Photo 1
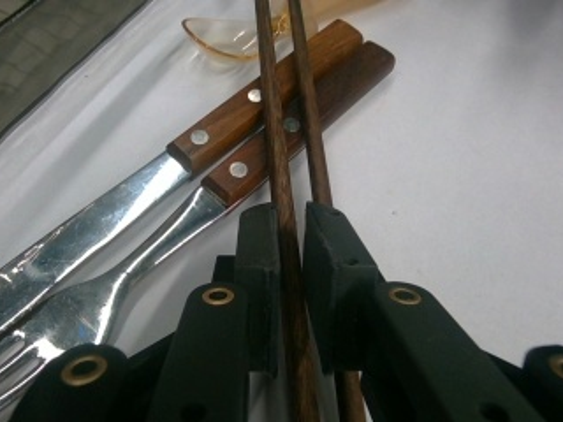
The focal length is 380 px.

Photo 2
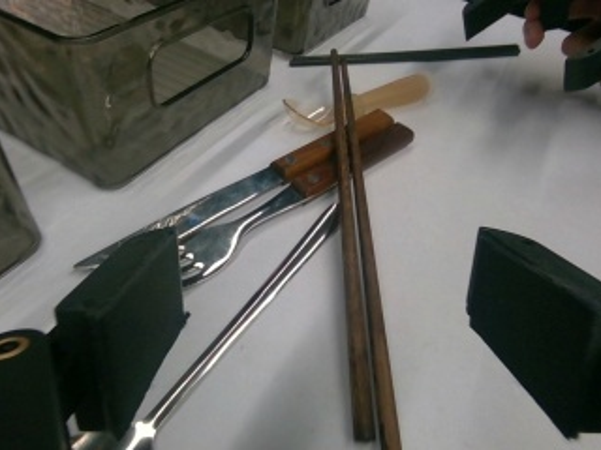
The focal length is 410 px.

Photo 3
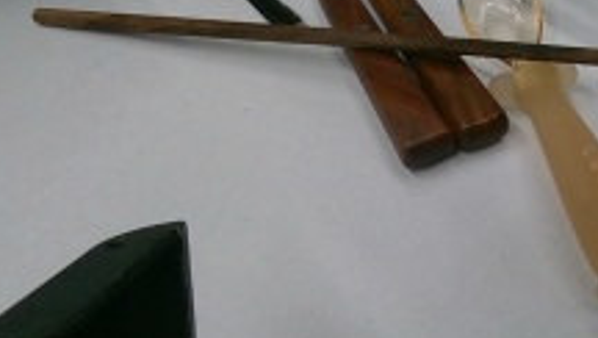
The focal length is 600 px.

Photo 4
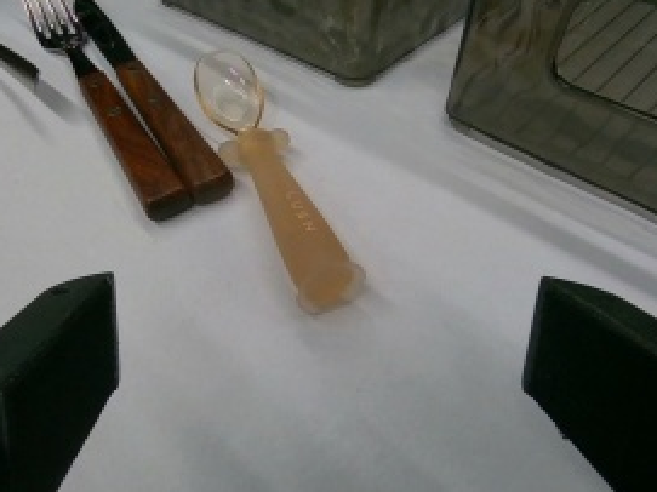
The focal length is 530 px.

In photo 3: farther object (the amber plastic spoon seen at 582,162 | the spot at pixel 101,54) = spot at pixel 101,54
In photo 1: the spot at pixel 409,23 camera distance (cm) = 19
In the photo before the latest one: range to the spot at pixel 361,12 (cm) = 22
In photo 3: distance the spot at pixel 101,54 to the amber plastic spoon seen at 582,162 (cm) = 19
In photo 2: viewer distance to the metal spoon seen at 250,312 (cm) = 17
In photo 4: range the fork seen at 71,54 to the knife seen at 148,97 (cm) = 7
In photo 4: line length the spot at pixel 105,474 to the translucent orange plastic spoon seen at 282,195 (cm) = 10
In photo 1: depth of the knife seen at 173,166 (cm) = 12
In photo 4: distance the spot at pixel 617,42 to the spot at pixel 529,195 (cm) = 5
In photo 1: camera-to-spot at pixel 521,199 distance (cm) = 15
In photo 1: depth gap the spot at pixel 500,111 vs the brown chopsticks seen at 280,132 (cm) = 5
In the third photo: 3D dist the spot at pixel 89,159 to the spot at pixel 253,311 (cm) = 9
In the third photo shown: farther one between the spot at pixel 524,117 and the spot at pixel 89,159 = spot at pixel 89,159
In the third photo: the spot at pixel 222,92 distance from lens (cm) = 22
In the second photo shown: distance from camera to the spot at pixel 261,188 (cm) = 21
